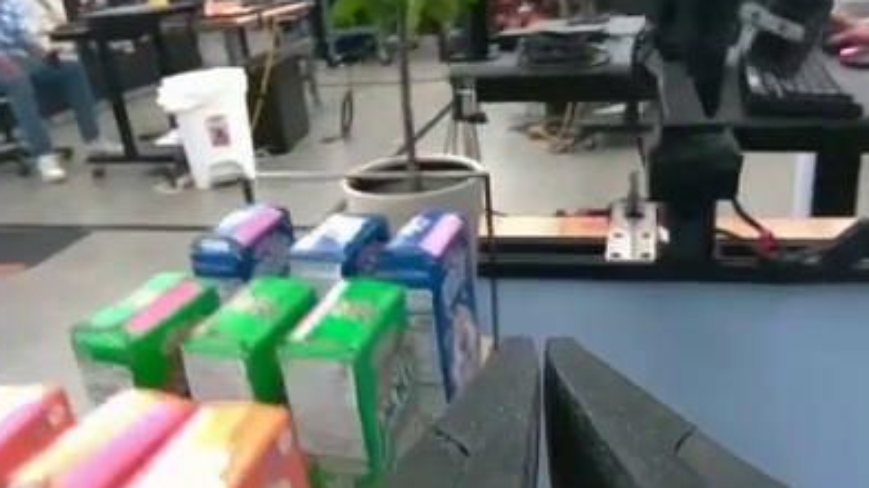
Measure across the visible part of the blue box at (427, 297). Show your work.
Physical span ≈ 11.6 cm
Edges: (417, 215), (440, 398)
Apparent span = sqrt((440 - 417)^2 + (398 - 215)^2) = 184 px
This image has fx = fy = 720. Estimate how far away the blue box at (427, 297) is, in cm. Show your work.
Depth = focal length * physical span / apparent span = 720 * 11.6 / 184 = 45.4 cm
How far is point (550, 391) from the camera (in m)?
0.089
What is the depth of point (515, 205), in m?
3.162
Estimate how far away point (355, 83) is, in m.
5.228
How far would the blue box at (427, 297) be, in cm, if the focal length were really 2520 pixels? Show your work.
Depth = focal length * physical span / apparent span = 2520 * 11.6 / 184 = 158.9 cm
